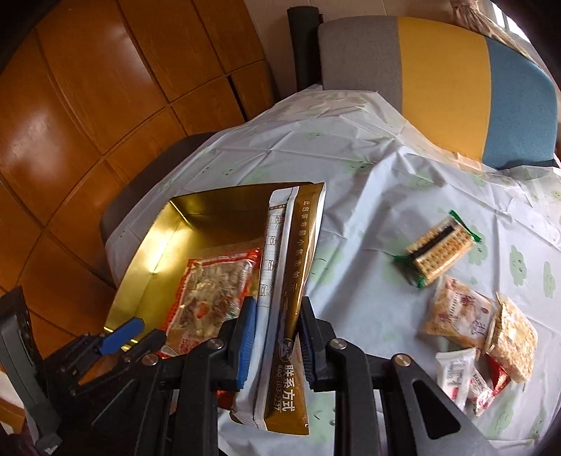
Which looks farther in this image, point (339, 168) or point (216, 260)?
point (339, 168)

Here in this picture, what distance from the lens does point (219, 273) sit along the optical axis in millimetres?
274

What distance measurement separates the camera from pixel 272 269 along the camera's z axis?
11.8 cm

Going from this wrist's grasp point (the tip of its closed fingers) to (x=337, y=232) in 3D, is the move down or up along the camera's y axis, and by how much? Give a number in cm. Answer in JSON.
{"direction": "up", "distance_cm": 5.3}

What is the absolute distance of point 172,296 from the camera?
0.981 feet

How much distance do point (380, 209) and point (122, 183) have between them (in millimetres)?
948

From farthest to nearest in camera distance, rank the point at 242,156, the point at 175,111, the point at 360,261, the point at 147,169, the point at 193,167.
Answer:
1. the point at 175,111
2. the point at 147,169
3. the point at 193,167
4. the point at 242,156
5. the point at 360,261

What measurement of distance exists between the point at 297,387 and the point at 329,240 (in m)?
0.21

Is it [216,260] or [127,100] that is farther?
[127,100]

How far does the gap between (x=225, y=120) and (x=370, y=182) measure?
1.03 metres

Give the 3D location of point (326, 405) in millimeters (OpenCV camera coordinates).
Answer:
(49, 154, 162)

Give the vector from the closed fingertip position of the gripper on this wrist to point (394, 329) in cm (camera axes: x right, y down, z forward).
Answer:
(12.3, 5.2, 5.8)

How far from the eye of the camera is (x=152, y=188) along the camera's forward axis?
0.58 metres

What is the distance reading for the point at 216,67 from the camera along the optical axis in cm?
82.4

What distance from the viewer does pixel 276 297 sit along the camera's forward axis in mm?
111

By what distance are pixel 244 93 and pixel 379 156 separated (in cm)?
106.8

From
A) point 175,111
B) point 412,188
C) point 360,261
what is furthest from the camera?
point 175,111

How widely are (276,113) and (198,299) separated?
2.128 ft

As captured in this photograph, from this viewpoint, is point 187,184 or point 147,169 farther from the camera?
point 147,169

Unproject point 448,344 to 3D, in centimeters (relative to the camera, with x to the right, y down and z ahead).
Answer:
(18.4, 10.7, 15.6)

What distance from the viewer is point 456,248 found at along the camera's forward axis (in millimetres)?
182

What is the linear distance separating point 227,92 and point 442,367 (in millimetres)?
1327

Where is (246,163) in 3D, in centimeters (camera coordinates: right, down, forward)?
(-6.5, -18.3, 45.8)

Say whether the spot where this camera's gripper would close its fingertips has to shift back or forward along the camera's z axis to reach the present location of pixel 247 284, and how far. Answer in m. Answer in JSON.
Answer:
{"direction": "forward", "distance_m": 0.112}

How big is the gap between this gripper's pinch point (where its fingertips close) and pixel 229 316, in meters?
0.11

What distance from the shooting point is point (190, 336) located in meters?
0.23

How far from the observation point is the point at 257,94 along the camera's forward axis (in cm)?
109.9
